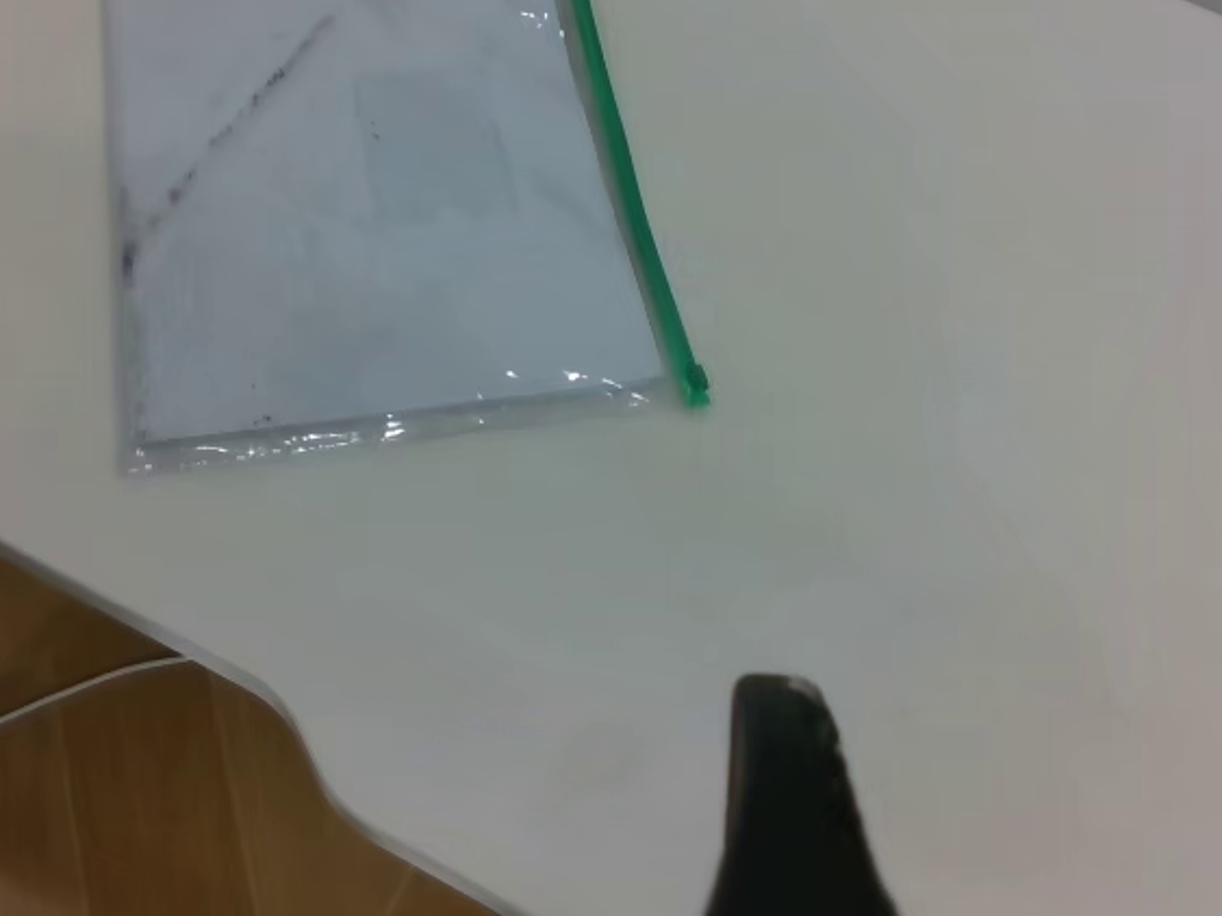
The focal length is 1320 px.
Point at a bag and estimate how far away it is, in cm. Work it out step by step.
Pixel: (352, 200)
Opposite edges: (114, 199), (593, 133)
Span in pixels = √((593 − 114)² + (199 − 133)²) = 484 px
True span ≈ 21.9 cm
Distance from the camera = focal length × true span / span in pixels = 1320 × 21.9 / 484 = 59.7 cm
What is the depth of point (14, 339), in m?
0.539
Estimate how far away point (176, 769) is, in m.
1.263
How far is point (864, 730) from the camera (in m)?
0.483
